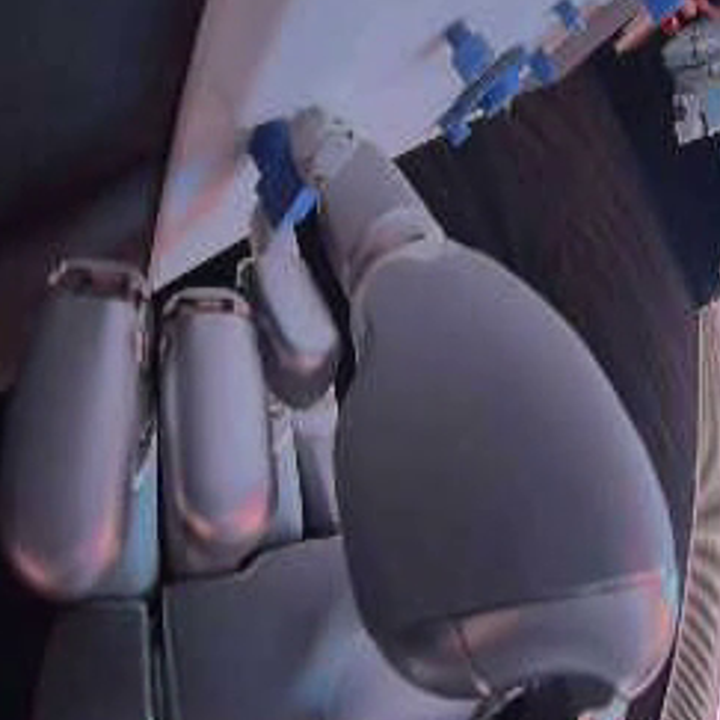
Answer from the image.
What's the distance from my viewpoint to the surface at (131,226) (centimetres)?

About 12.3 centimeters.

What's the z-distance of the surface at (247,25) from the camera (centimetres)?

About 6.4 centimeters.

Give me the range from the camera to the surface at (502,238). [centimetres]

About 99.8 centimeters.

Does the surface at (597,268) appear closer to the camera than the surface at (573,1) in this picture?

No.

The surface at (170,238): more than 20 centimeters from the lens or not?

No.

